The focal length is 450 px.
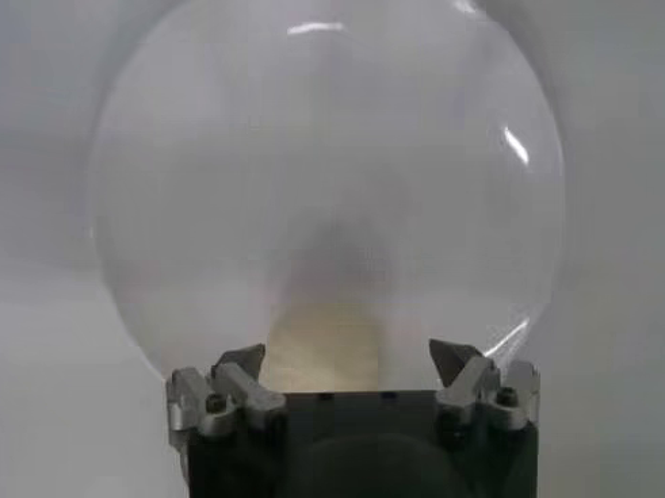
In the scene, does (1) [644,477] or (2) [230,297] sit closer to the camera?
(2) [230,297]

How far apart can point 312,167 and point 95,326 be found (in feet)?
0.60

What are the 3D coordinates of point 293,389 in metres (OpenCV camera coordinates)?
(-0.029, 0.102, 0.322)

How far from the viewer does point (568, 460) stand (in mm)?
368

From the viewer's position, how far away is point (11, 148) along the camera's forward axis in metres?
0.28

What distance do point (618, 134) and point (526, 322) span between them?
0.535 feet

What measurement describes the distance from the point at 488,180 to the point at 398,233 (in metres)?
0.07

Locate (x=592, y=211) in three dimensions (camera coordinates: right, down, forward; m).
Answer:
(0.204, -0.029, 0.346)

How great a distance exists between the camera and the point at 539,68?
1.076 ft

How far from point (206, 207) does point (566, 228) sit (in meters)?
0.27

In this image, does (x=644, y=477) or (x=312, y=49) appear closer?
(x=312, y=49)

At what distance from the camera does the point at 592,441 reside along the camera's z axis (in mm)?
369

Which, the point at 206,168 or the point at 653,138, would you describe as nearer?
the point at 206,168

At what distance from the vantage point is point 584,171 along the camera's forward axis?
0.34 metres

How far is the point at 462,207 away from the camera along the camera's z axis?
325 mm

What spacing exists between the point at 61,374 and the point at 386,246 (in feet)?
0.79

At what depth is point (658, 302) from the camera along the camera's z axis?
0.36 m

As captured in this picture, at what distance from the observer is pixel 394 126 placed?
31.2 cm

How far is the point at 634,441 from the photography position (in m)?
0.38

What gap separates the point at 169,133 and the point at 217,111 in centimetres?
3.3

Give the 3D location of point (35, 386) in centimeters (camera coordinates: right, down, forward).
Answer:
(-20.2, 9.3, 30.1)
